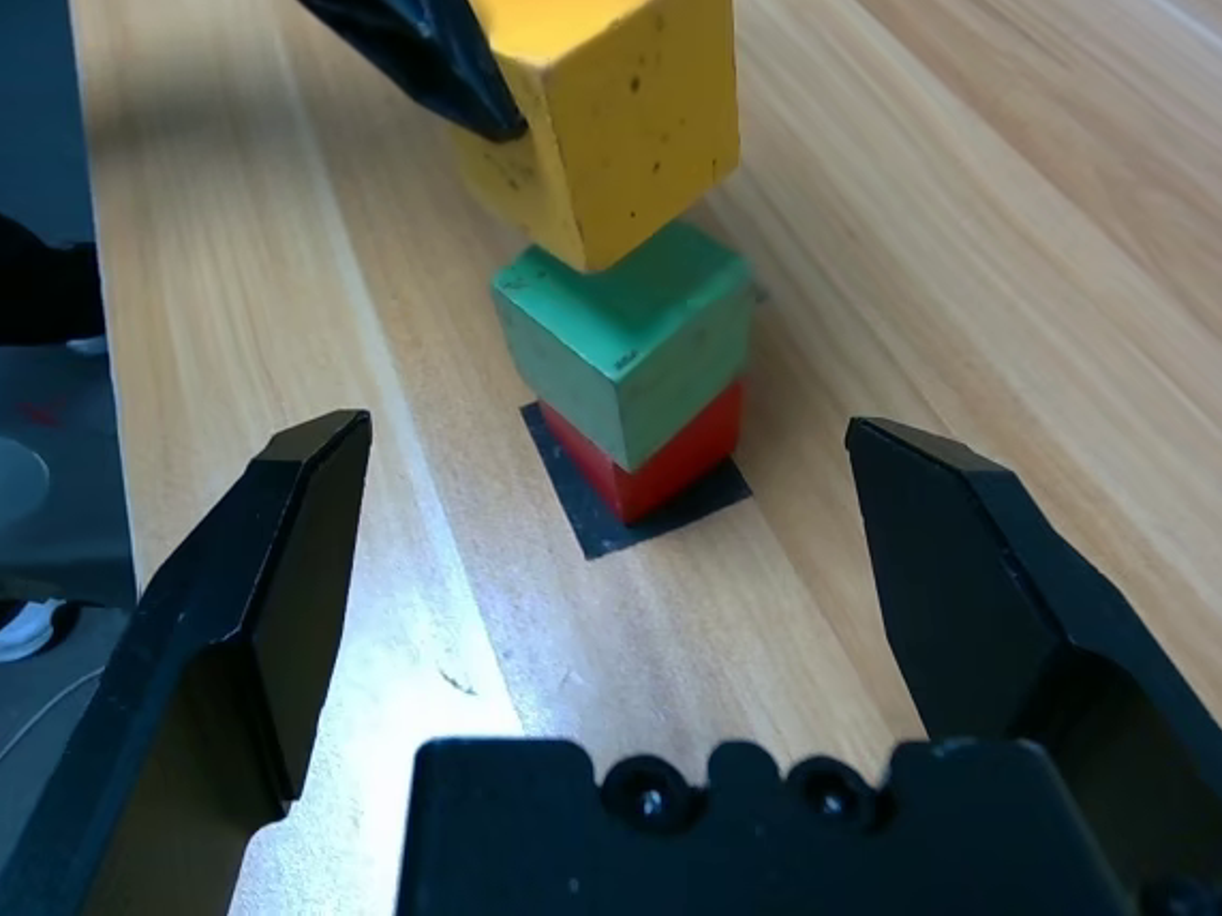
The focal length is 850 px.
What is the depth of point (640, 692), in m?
0.207
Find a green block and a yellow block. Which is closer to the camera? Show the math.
Green block: at (625, 334), depth ≈ 16.9 cm
Yellow block: at (608, 75), depth ≈ 13.2 cm
Compare the depths: 13.2 < 16.9
Answer: yellow block
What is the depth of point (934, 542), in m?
0.105
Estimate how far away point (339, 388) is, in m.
0.269
